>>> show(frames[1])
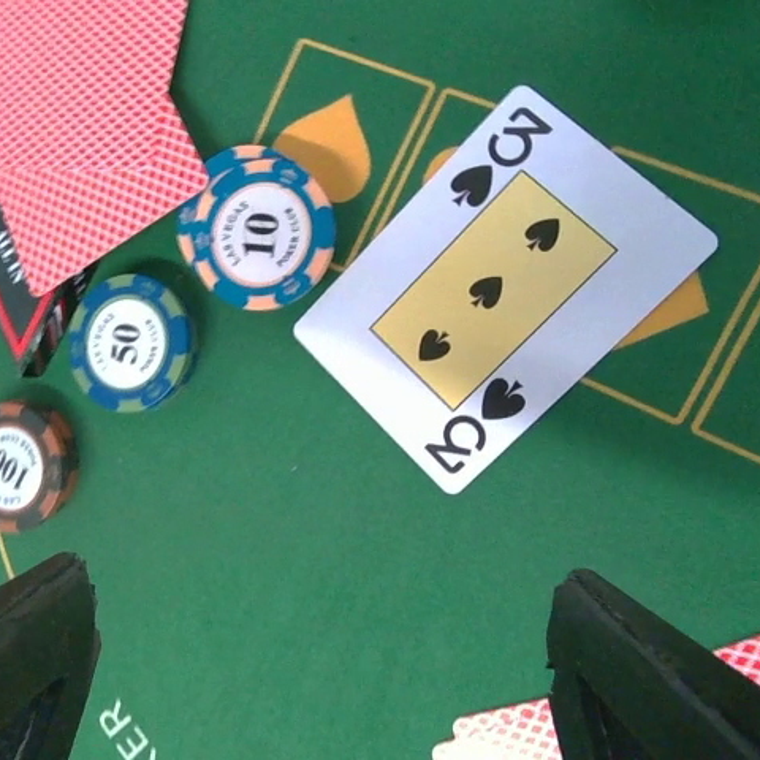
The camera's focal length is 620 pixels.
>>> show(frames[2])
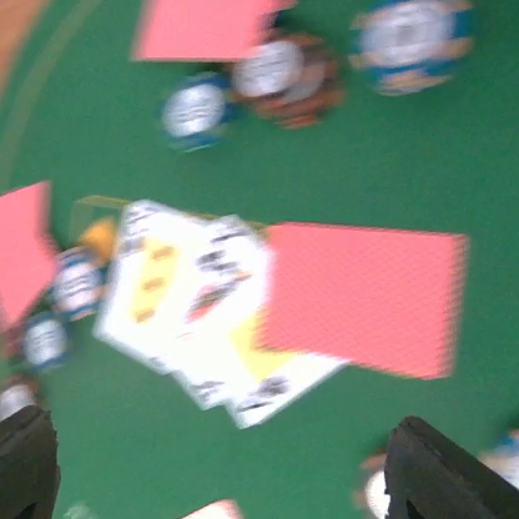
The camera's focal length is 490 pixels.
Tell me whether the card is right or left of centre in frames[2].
left
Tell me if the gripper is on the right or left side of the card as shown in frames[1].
left
